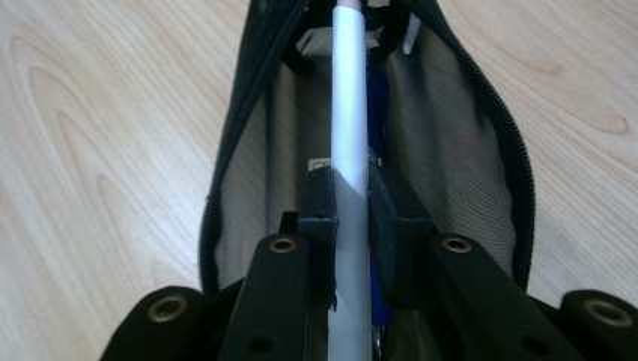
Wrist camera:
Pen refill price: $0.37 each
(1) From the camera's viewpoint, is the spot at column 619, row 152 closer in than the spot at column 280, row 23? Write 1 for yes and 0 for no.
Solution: 0
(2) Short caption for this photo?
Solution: Gripper over an open zippered case
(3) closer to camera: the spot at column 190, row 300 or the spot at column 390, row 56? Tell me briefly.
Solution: the spot at column 190, row 300
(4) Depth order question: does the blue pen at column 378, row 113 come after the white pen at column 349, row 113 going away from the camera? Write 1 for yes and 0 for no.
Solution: 1
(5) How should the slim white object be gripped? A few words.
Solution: Gently, across its narrow sides
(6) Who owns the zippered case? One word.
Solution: Unknown
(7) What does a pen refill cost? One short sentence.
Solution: A pen refill costs $0.37.
